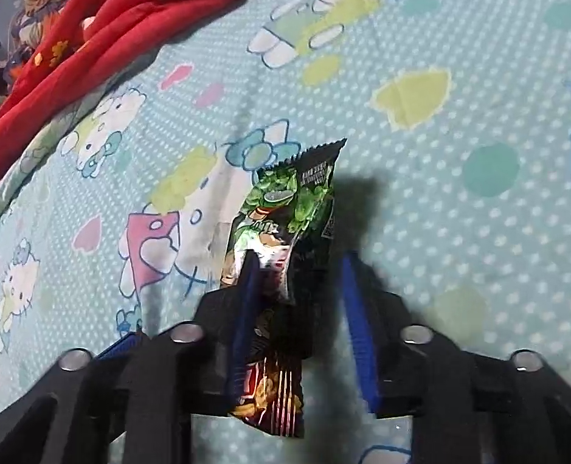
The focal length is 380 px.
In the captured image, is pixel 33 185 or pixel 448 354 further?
pixel 33 185

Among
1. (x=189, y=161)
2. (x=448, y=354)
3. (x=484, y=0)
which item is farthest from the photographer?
(x=189, y=161)

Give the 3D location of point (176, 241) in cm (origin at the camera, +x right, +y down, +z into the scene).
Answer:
(-5.3, 0.5, 17.7)

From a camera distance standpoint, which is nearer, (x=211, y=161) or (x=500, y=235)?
(x=500, y=235)

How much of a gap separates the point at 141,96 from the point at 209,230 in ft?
0.53

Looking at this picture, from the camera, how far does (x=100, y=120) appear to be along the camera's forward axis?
0.978 feet

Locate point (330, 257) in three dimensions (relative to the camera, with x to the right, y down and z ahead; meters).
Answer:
(0.016, 0.009, 0.134)

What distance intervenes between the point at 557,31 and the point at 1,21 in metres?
2.65

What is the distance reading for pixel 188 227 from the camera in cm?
17.6

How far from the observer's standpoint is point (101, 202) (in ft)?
0.77

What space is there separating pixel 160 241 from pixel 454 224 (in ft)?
0.45

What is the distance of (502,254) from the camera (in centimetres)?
10.3

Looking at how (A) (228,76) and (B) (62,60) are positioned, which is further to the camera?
(B) (62,60)

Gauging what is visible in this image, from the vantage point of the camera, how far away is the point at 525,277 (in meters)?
0.10

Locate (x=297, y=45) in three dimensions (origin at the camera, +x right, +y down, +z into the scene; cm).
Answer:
(0.6, -10.5, 19.4)

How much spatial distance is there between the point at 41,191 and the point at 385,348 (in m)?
0.36

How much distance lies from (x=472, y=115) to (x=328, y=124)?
6.3 cm

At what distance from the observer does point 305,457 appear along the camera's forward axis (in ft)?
0.36

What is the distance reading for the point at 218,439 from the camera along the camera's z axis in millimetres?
126

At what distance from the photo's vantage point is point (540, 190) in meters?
0.10

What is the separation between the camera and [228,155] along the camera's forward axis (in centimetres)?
18.0

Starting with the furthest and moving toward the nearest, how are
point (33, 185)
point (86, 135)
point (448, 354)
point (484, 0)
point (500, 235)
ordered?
point (33, 185) → point (86, 135) → point (484, 0) → point (500, 235) → point (448, 354)

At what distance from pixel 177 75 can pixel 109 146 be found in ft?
0.25
